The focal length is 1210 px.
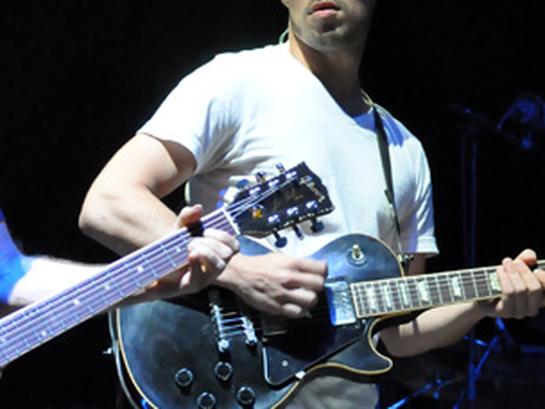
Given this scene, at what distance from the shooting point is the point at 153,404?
10.6ft

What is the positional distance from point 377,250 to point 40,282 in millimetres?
996

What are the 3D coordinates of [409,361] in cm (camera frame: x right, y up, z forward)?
(78, -89, 692)

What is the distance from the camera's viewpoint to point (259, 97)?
3642 millimetres

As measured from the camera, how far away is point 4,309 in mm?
3157

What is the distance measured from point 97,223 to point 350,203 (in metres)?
0.76

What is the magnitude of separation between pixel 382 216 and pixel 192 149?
2.14 feet

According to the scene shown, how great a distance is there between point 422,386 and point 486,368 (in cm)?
39

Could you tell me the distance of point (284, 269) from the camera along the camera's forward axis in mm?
3306

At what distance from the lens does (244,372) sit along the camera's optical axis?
327 cm

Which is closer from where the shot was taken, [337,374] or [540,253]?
[337,374]

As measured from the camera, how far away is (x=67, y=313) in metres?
2.96

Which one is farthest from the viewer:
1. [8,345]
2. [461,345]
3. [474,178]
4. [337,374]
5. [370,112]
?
[461,345]

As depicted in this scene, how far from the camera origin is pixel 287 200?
334cm

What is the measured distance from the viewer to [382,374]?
11.0ft

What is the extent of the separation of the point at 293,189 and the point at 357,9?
862mm

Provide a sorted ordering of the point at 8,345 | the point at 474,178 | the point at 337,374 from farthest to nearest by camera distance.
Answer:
the point at 474,178, the point at 337,374, the point at 8,345

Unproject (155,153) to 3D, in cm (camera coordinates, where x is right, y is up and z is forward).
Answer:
(-34, 15, 346)

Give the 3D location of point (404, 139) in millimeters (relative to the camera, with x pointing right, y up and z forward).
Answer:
(429, 214, 3977)

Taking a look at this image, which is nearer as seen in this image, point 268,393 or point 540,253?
point 268,393

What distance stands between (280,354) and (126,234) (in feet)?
1.78

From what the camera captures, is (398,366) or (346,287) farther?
(398,366)

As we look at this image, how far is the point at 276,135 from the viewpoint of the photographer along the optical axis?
3.60 m
